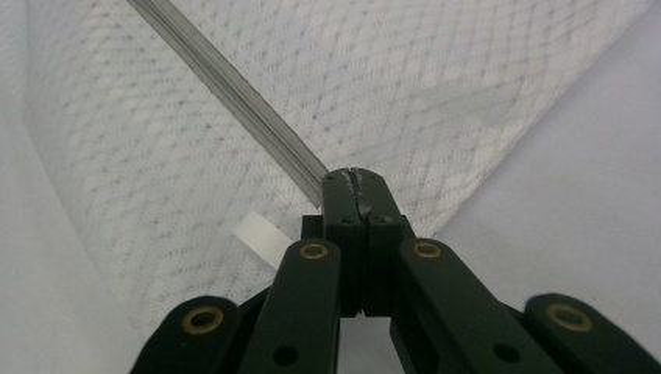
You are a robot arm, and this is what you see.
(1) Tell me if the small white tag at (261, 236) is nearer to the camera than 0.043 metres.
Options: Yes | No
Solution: No
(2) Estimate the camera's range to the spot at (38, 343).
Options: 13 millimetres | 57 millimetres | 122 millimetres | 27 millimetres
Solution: 122 millimetres
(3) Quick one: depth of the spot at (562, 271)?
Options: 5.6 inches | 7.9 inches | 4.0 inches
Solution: 4.0 inches
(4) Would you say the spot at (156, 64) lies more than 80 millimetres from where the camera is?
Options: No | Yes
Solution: Yes
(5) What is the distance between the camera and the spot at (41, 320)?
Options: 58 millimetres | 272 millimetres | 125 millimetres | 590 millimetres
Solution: 125 millimetres
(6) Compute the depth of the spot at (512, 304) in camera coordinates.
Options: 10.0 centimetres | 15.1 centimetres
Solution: 10.0 centimetres
